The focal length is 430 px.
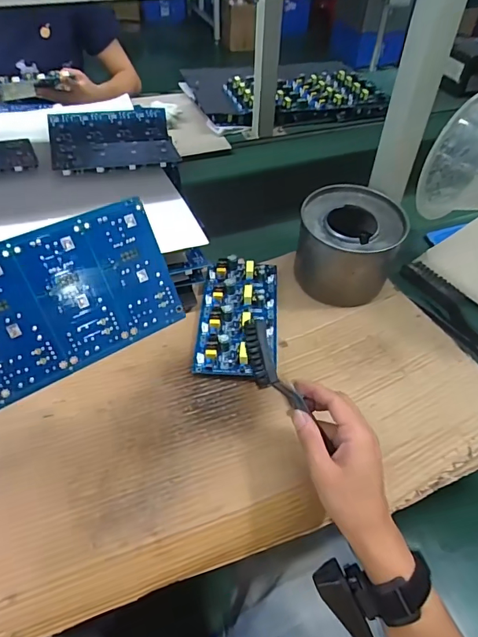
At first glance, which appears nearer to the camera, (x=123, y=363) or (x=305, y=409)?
(x=305, y=409)

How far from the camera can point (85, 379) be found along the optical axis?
1.706 feet

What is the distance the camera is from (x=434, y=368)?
535 millimetres

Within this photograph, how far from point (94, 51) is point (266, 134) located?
1.705ft

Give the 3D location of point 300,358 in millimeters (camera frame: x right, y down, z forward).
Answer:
(80, 52, 557)

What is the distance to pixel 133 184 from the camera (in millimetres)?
669

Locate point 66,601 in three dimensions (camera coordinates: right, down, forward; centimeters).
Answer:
(-16.3, 26.7, 40.2)

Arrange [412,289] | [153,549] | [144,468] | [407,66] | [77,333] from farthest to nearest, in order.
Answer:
[412,289] > [407,66] > [144,468] > [153,549] > [77,333]

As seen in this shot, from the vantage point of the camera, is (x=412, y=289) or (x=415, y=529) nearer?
(x=412, y=289)

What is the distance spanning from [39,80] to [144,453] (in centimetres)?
84.0

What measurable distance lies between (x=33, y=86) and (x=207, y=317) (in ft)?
2.346

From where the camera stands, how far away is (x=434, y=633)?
344mm

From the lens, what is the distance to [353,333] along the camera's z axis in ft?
1.923

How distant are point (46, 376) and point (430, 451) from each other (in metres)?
0.411

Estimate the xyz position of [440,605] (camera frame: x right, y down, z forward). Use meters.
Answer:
(0.172, 0.244, 0.360)

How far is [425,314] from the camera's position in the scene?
608mm

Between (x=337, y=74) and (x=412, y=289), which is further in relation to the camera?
(x=337, y=74)

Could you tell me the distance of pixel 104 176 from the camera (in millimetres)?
671

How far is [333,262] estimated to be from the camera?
557 mm

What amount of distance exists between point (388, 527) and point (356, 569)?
0.064 meters

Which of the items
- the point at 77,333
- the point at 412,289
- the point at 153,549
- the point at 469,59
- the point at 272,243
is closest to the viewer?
the point at 77,333

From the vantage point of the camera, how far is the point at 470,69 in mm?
1167

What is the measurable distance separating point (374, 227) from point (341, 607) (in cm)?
45.2
